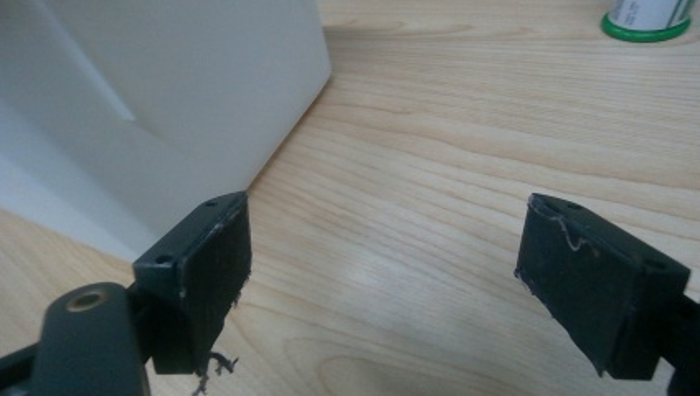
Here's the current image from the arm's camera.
(1) So how far away from us is the spot at [165, 27] in this picture?
Solution: ~12.1 cm
(2) I need to know which is nearer the camera, the spot at [235, 98] or the spot at [349, 30].
Solution: The spot at [235, 98]
(3) how far away is the spot at [23, 251] from the camera in this shot
Solution: ~18.8 cm
